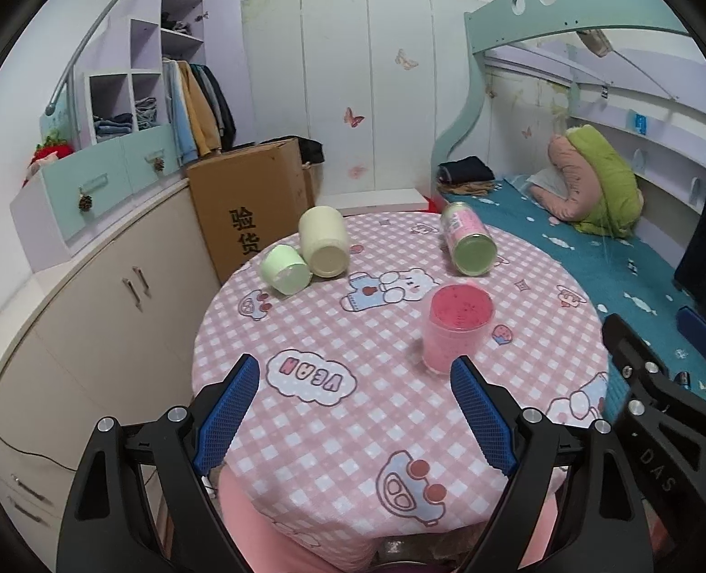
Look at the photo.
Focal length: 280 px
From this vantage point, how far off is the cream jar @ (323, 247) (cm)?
The distance from the camera to the cream jar @ (323, 247) is 37.1cm.
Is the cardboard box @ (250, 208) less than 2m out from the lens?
Yes.
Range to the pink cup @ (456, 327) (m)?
The pink cup @ (456, 327) is at a depth of 0.225m.
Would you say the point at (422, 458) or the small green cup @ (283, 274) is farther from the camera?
In this photo, of the point at (422, 458) and the small green cup @ (283, 274), the more distant one is the small green cup @ (283, 274).
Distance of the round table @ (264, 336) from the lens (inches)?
From the lens, the round table @ (264, 336) is about 12.7in away.
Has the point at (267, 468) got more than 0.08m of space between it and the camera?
Yes.
